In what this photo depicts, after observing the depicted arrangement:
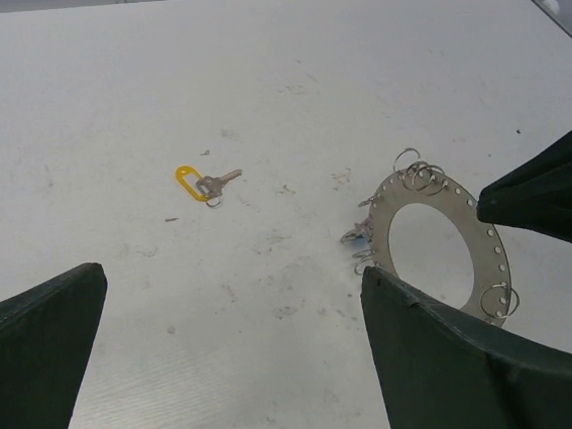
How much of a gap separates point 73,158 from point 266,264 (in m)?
0.227

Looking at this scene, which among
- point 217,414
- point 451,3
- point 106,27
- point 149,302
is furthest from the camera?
point 451,3

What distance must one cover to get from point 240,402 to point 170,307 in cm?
9.9

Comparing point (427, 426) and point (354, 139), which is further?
point (354, 139)

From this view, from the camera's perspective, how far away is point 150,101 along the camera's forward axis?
0.497 meters

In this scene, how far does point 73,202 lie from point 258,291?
7.82 inches

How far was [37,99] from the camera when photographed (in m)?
0.464

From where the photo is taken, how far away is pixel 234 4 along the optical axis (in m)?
0.633

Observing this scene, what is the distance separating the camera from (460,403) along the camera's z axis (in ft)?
0.268

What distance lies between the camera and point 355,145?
0.524 m

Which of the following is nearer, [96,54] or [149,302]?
[149,302]

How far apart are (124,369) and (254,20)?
1.628 feet

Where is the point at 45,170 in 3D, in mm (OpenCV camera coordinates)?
(-242, -45, 418)

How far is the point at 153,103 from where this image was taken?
496 mm

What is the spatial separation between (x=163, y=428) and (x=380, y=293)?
0.867 ft

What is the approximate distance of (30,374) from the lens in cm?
9.4

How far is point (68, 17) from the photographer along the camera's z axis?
21.55 inches

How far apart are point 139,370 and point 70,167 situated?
0.722 feet

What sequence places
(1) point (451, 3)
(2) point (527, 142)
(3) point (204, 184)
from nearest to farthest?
(3) point (204, 184) → (2) point (527, 142) → (1) point (451, 3)

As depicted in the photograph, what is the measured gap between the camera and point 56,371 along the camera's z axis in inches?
4.23

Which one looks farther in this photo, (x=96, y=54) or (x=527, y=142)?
(x=527, y=142)

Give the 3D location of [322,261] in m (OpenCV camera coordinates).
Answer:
(0.034, 0.046, 0.429)

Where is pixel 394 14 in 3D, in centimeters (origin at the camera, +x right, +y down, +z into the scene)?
(16.7, -31.0, 69.9)
